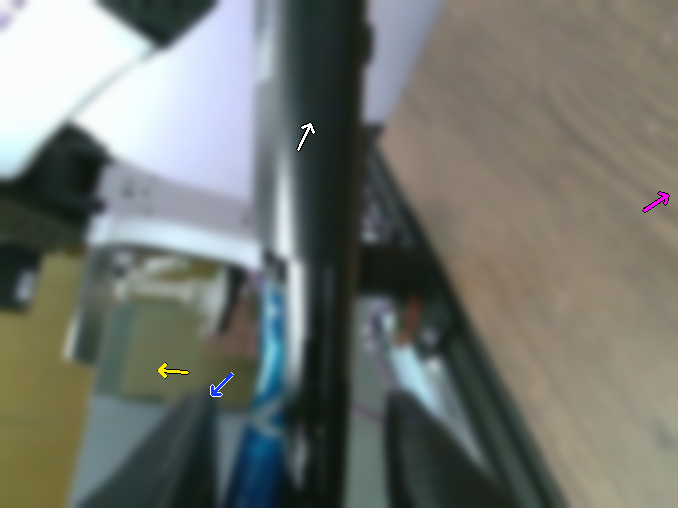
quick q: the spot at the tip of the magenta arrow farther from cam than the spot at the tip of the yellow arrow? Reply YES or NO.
NO

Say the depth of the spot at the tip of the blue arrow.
roughly 9.0 centimeters

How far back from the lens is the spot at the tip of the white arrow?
roughly 6.7 centimeters

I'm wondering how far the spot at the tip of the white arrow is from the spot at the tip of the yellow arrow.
roughly 370.0 centimeters

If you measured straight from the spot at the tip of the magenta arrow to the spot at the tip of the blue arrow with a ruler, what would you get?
roughly 32.6 centimeters

